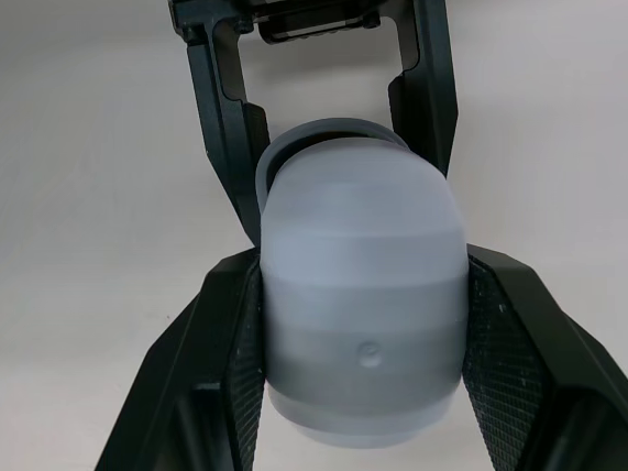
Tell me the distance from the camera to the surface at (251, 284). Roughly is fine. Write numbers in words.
eight centimetres
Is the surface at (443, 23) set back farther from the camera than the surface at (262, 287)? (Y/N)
Y
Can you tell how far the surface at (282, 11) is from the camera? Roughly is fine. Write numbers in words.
twelve centimetres
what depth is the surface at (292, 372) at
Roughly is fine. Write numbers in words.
eight centimetres
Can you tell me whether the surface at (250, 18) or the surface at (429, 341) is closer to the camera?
the surface at (429, 341)
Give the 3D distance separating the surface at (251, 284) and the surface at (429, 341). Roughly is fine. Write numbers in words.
three centimetres
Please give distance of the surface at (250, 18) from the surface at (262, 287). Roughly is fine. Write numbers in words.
seven centimetres
